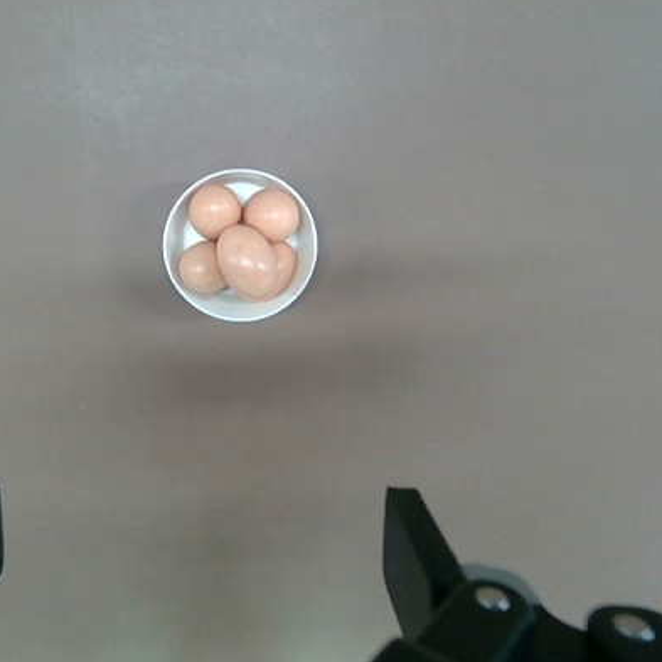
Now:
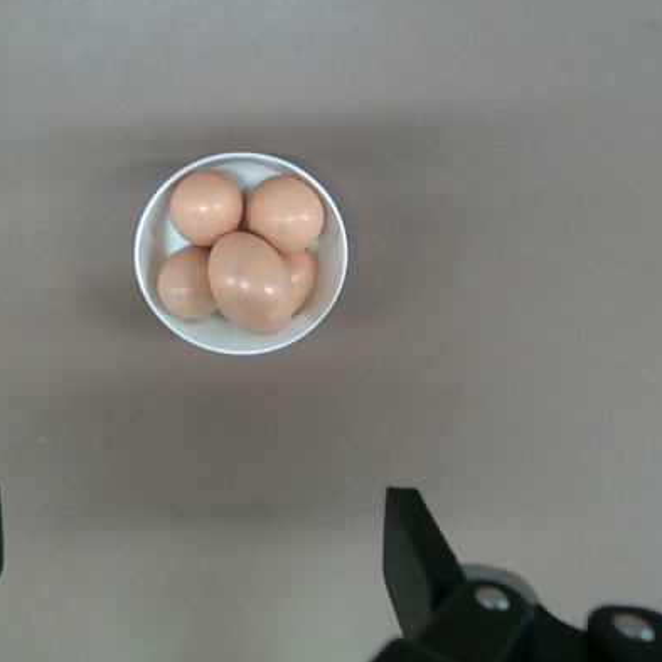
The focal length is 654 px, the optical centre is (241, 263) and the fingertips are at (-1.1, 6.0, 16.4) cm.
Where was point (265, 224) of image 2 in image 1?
[257, 220]
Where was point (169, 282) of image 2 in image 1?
[187, 263]
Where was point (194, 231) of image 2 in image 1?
[206, 226]
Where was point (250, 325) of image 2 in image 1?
[248, 290]
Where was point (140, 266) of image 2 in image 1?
[167, 255]
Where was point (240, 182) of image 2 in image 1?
[239, 196]
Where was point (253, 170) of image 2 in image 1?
[249, 186]
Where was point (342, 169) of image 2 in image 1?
[314, 188]
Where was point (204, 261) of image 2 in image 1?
[214, 248]
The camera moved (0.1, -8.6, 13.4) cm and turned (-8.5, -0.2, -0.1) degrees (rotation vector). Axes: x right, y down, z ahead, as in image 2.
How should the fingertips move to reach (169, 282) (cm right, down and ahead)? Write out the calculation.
In image 1: (187, 263)
Lens distortion: small
With the camera's turn undone = (187, 263) rotated by (8.5, 0.2, 0.1) degrees = (189, 165)
Disparity in y = 165 - 282 = -117 px
Pixels from centre = 165 - 263 = -98 px
Depth = (focal length × move down - pixels from centre × move ahead) / disparity = (654 × (-8.6) - (-98) × 13.4) / (-117) = (-5624.4 - (-1313.2)) / (-117) = -4311.2 / (-117) = 36.8 cm
Right of the camera = (x - centre x) × depth / focal length = (169 - 241) × 36.8 / 654 = -4.1 cm
Down from the camera = (y - centre y) × depth / focal length = (282 - 263) × 36.8 / 654 = 1.1 cm
From the fingertips = (right, down, depth) - fingertips = (-4.1, 1.1, 36.8) - (-1.1, 6.0, 16.4) = (-3.0, -4.9, 20.4) cm
Would closing now pinch that exact spot? no
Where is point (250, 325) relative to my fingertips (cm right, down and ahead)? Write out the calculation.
In image 1: (248, 290)
Lens distortion: small
With the camera's turn undone = (248, 290) rotated by (8.5, 0.2, 0.1) degrees = (250, 193)
Disparity in y = 193 - 325 = -132 px
Pixels from centre = 193 - 263 = -70 px
Depth = (focal length × move down - pixels from centre × move ahead) / disparity = (654 × (-8.6) - (-70) × 13.4) / (-132) = (-5624.4 - (-938)) / (-132) = -4686.4 / (-132) = 35.5 cm
Right of the camera = (x - centre x) × depth / focal length = (250 - 241) × 35.5 / 654 = 0.5 cm
Down from the camera = (y - centre y) × depth / focal length = (325 - 263) × 35.5 / 654 = 3.4 cm
From the fingertips = (right, down, depth) - fingertips = (0.5, 3.4, 35.5) - (-1.1, 6.0, 16.4) = (1.6, -2.6, 19.1) cm
Would closing now pinch that exact spot? no
